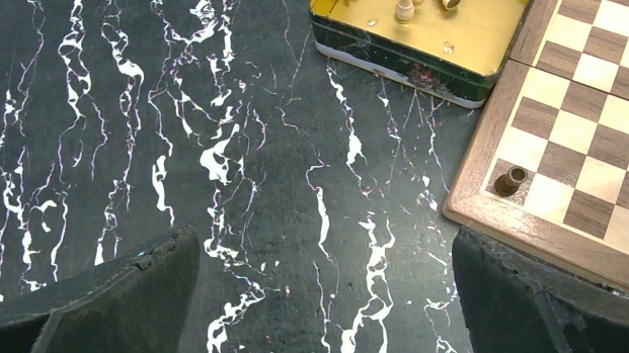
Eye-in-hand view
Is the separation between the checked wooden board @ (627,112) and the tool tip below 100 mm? No
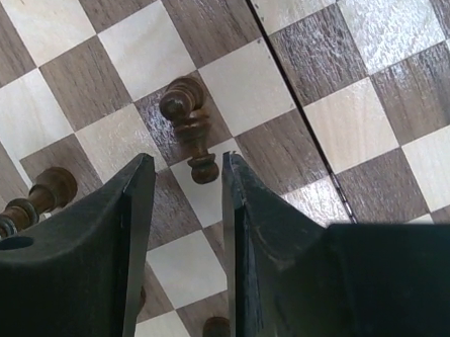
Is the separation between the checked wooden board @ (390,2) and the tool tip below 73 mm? No
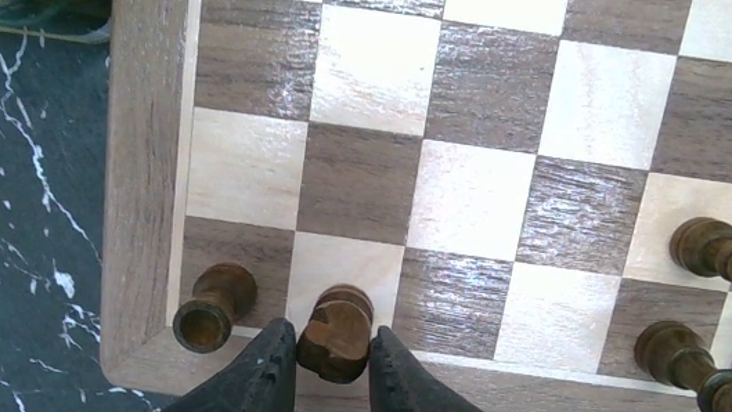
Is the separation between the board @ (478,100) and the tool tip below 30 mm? No
